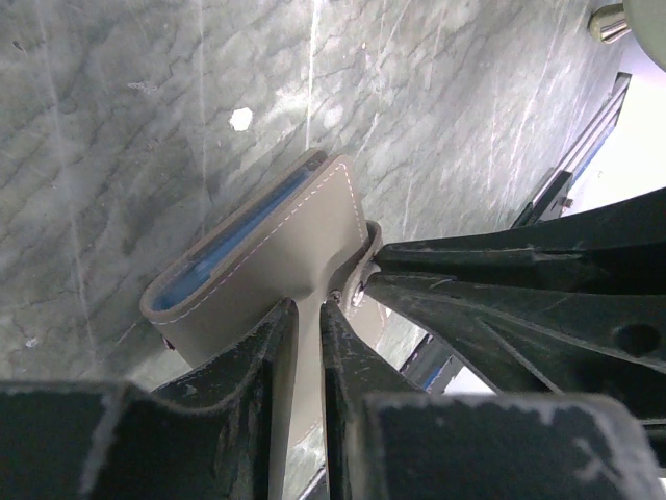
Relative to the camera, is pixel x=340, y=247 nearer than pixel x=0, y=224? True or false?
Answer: false
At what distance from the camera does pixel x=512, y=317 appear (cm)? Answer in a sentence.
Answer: That's 12.6 centimeters.
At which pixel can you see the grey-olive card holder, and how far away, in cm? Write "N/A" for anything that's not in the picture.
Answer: x=270, y=260, 13.1 centimeters
